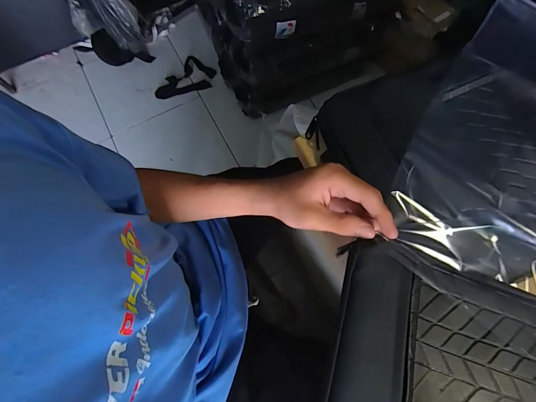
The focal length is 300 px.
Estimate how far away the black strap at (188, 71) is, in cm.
128.9
